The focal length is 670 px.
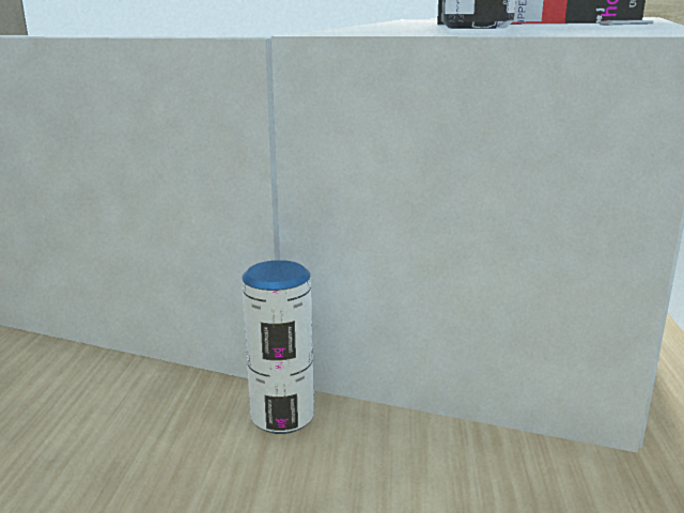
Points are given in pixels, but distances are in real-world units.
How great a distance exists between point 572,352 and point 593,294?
0.163 feet

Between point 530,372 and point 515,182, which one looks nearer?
point 515,182

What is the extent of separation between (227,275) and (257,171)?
0.102m

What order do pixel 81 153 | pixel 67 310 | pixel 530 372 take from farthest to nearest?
pixel 67 310 > pixel 81 153 > pixel 530 372

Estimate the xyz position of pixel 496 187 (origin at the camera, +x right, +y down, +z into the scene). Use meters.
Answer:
(0.111, -0.050, 0.484)

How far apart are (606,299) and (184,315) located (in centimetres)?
36.1

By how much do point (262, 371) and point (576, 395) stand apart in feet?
0.797

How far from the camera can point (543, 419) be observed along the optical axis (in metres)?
0.536

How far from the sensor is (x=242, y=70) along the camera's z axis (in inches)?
20.06

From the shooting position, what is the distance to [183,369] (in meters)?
0.634

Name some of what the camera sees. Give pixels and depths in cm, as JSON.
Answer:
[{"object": "can", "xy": [279, 345], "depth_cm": 50.6}]

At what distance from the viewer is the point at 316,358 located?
0.587 metres

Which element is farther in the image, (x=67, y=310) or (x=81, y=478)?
(x=67, y=310)

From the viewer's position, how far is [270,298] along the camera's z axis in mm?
492

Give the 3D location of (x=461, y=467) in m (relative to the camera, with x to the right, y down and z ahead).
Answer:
(0.089, 0.158, 0.502)

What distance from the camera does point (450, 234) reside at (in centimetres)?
50.8

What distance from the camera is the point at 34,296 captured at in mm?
679

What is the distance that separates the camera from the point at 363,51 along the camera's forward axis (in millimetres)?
481
